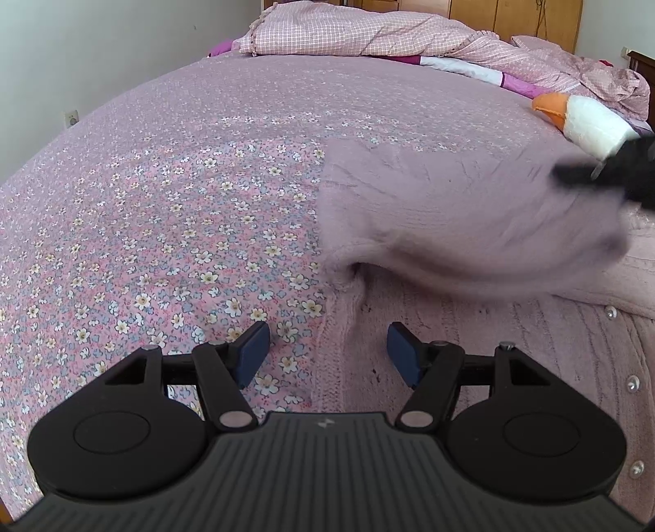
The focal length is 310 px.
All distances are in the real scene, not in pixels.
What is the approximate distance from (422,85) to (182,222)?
61.8 centimetres

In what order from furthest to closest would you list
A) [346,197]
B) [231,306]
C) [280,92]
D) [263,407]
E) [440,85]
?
[440,85] > [280,92] > [346,197] > [231,306] > [263,407]

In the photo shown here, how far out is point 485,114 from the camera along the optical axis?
1.653 feet

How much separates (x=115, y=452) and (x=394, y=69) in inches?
35.17

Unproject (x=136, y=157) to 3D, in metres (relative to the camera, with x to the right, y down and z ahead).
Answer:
(-0.251, -0.127, 0.314)

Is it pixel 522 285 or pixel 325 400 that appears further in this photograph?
pixel 522 285

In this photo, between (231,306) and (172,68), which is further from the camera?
(172,68)

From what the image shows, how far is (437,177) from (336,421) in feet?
0.931

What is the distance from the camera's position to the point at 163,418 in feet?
0.177

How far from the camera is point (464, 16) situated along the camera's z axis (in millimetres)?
1701

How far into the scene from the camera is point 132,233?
0.222 m

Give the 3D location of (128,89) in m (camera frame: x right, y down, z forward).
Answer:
(-1.331, -1.089, 1.418)

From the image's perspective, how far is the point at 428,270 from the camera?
19.4cm

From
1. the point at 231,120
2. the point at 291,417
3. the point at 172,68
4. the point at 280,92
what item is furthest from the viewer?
the point at 172,68

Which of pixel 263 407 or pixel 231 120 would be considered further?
pixel 231 120

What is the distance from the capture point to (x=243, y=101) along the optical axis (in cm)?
45.0

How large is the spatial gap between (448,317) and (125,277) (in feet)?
0.756

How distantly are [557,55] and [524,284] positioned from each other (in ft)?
4.497

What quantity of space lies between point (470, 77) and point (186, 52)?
2.124m

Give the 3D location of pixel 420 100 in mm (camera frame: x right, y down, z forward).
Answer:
(163, -297, 506)

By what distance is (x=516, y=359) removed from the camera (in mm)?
82

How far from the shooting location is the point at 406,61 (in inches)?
33.33

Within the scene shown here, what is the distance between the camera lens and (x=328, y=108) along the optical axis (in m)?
0.429
